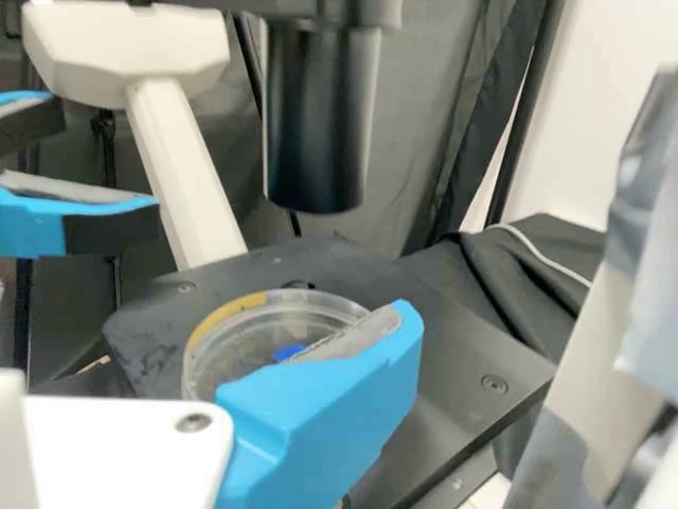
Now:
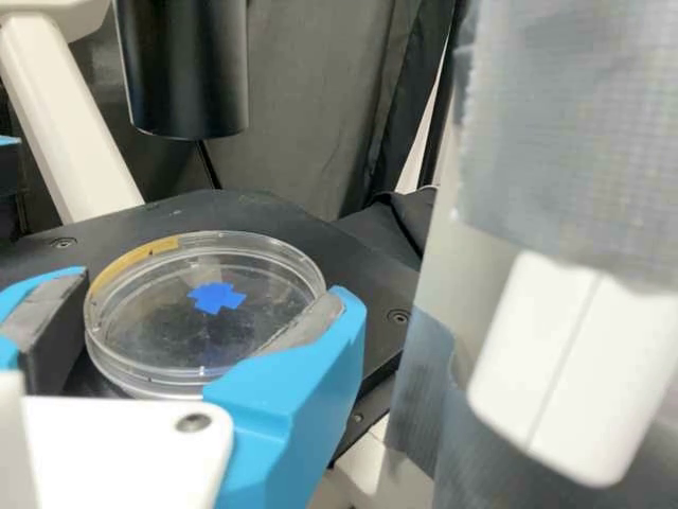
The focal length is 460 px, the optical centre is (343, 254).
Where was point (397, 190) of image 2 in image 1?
[464, 225]
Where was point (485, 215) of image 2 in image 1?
[657, 373]
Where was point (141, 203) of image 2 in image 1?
[245, 249]
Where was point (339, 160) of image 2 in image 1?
[407, 194]
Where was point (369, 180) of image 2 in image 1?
[435, 214]
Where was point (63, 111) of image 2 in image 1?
[185, 167]
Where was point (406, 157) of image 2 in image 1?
[474, 193]
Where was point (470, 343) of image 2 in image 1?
[607, 454]
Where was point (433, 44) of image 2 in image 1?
[509, 82]
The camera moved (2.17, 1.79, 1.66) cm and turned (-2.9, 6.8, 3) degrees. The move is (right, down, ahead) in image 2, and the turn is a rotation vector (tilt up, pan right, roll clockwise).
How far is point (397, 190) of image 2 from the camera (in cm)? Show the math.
In image 1: (464, 225)
Lens distortion: small
Without the rotation = (464, 225) rotated by (2.9, -6.8, -3) degrees = (405, 198)
Parallax in x = 405 - 397 = 8 px, too small to triangulate
Estimated depth ~ 118.6 cm
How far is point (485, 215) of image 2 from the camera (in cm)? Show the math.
In image 1: (657, 373)
Lens distortion: small
Without the rotation = (657, 373) rotated by (2.9, -6.8, -3) degrees = (585, 327)
Parallax in y = 327 - 215 = 112 px
Pixels from centre = 327 - 254 = 73 px
Depth = (focal length * move down - pixels from centre * move ahead) / parallax = (460 * 1.79 - 73 * 1.66) / 112 = (823.4 - 121.18) / 112 = 702.22 / 112 = 6.3 cm
